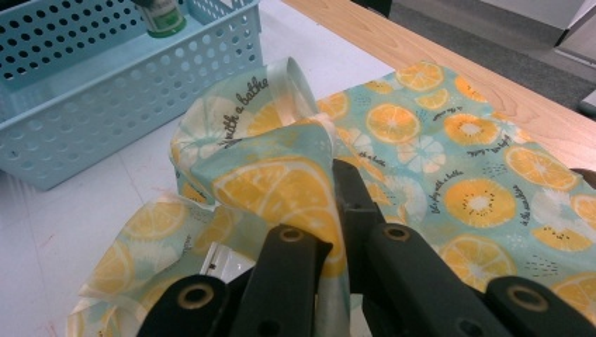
Checking: how far is the cloth at (302, 188) from my camera right now? [m] Return JSON. -> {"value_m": 0.090}
Checking: how far is the point at (250, 190) from my camera right now? [m] Return JSON. -> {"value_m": 0.099}
Checking: how far is the point at (49, 194) from my camera right now? [m] Return JSON. -> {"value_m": 0.293}
Checking: how far is the point at (66, 117) from my camera right now? [m] Return JSON. -> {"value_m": 0.258}
Checking: how far is the point at (571, 104) from my camera right now? [m] Return JSON. -> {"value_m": 1.092}
Checking: how far is the point at (499, 296) from my camera right now? [m] Return JSON. -> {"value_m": 0.056}
What distance separates the point at (66, 117) from the cloth at (302, 188)? [m] Return JSON. -> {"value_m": 0.265}
